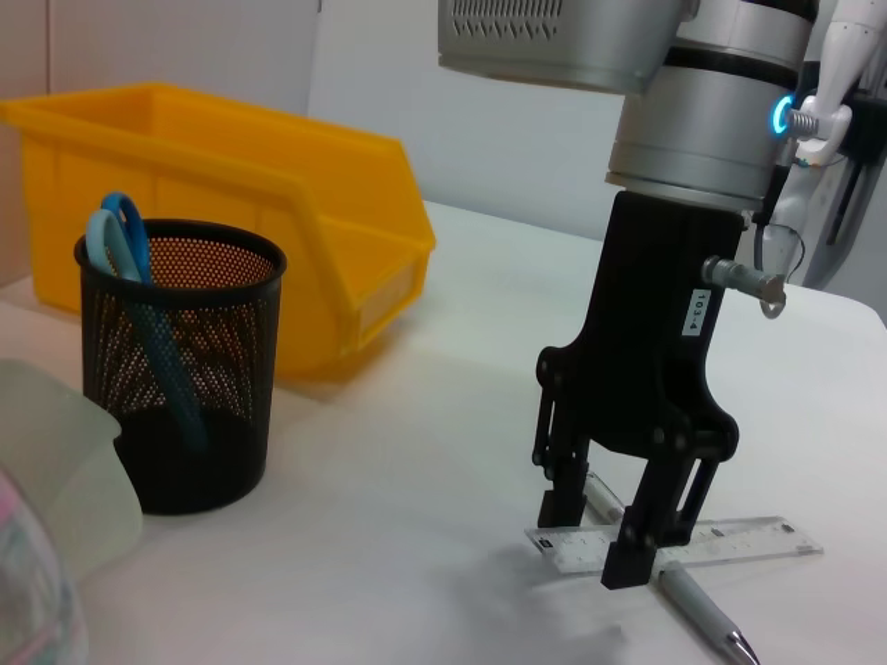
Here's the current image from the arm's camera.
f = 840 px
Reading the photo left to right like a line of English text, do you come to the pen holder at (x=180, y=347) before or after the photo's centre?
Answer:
before
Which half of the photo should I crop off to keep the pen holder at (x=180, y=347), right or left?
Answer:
right
